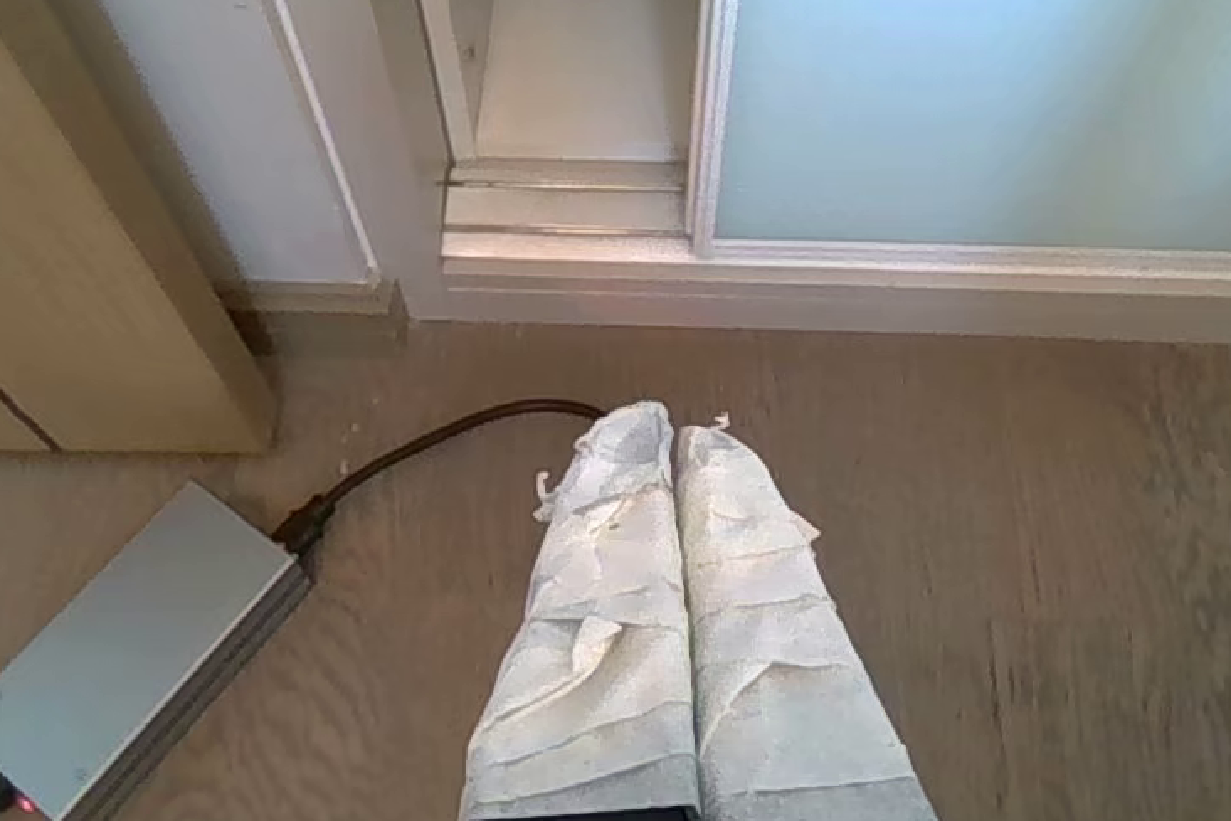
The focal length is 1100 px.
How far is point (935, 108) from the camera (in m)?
0.650
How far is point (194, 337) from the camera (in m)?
0.642
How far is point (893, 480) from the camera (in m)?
0.782
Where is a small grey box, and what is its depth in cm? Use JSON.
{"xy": [120, 673], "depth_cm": 68.3}
